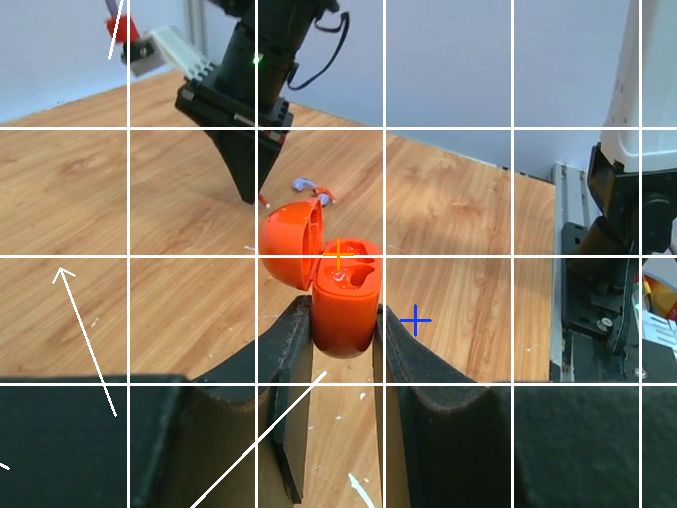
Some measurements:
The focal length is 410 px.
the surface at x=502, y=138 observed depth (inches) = 28
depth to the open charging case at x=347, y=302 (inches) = 5
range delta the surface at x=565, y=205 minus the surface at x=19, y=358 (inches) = 12
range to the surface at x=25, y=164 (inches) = 19
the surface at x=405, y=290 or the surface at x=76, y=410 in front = surface at x=76, y=410
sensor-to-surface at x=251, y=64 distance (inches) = 14
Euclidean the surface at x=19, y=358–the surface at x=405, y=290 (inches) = 12
